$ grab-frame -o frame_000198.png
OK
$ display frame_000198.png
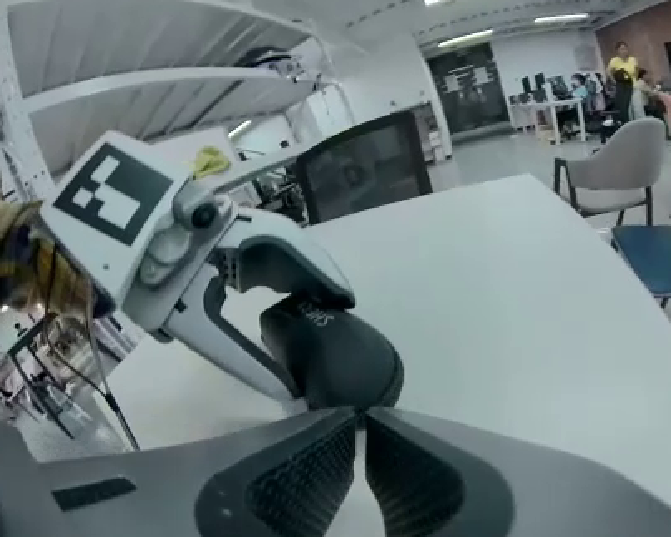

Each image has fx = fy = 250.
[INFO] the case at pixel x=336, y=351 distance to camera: 147 mm.
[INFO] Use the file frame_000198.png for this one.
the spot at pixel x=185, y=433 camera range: 215 mm.
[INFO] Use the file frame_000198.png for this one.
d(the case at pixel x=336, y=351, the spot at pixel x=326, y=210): 860 mm.
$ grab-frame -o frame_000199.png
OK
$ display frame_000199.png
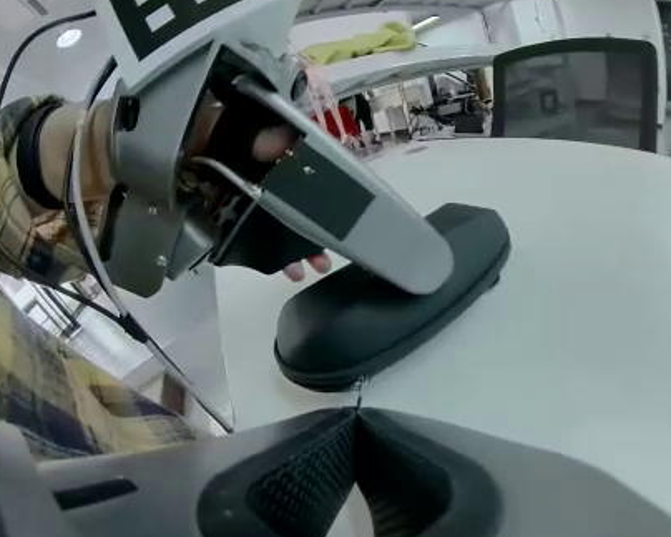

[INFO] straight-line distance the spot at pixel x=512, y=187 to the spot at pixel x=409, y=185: 167 mm.
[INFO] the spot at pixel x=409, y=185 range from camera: 400 mm.
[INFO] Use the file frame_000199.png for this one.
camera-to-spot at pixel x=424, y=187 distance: 372 mm.
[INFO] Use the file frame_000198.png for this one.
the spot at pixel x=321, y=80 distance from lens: 1373 mm.
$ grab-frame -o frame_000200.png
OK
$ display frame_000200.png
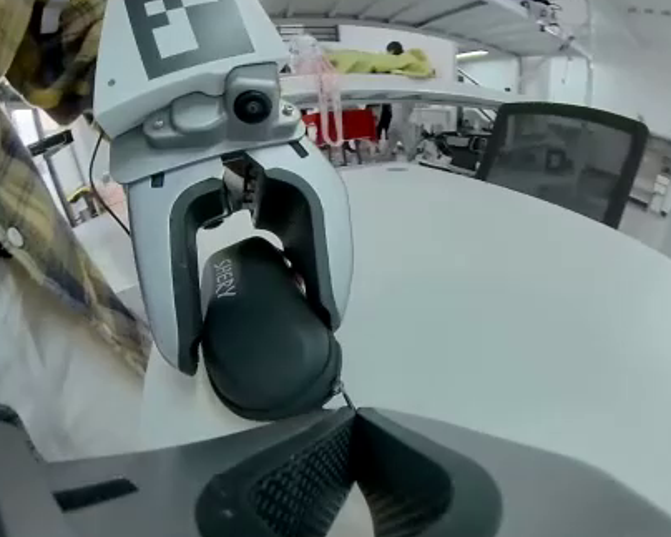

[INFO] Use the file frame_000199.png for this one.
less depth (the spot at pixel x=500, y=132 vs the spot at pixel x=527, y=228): The spot at pixel x=527, y=228.
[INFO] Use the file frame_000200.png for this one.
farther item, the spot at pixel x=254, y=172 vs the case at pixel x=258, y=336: The spot at pixel x=254, y=172.
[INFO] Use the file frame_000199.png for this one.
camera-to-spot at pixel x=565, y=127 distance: 476 mm.
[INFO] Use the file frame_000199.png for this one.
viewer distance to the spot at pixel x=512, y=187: 273 mm.
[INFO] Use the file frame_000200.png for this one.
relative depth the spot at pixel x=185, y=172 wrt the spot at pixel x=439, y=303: -98 mm.
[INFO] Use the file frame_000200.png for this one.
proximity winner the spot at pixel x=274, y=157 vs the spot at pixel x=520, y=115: The spot at pixel x=274, y=157.
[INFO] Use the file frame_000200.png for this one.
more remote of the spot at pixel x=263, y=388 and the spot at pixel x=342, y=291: The spot at pixel x=342, y=291.
